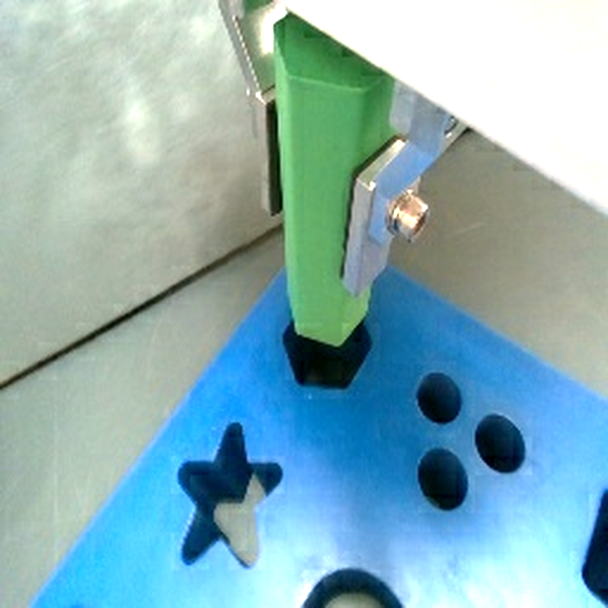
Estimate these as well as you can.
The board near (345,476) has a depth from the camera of 5.9 inches.
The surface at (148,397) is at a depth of 9.4 inches.
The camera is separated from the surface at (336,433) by 6.2 inches.
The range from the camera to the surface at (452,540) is 5.3 inches.
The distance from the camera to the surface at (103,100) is 9.7 inches.
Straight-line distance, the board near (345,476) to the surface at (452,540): 1.7 inches.
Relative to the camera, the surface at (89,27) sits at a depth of 9.5 inches.
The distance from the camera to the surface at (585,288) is 9.0 inches.
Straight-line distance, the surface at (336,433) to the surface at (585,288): 7.3 inches.
